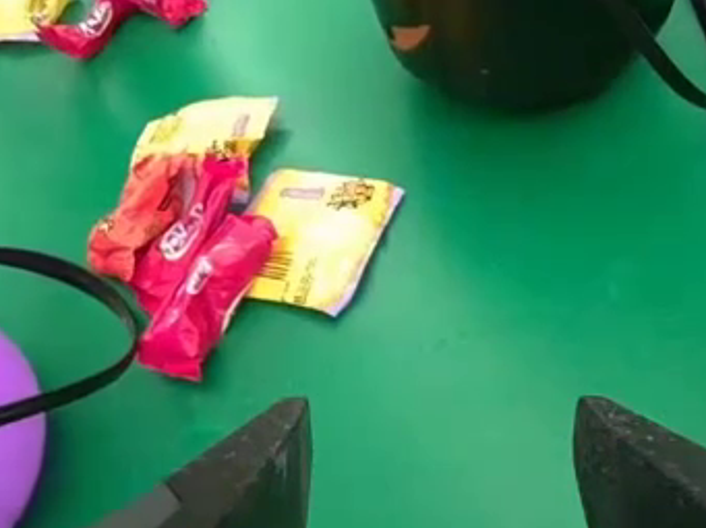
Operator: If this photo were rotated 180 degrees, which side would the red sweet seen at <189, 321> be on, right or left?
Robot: Right.
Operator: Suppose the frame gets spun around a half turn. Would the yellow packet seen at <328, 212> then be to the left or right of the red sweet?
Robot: Left.
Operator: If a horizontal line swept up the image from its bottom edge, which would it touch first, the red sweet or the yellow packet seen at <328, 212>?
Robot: The red sweet.
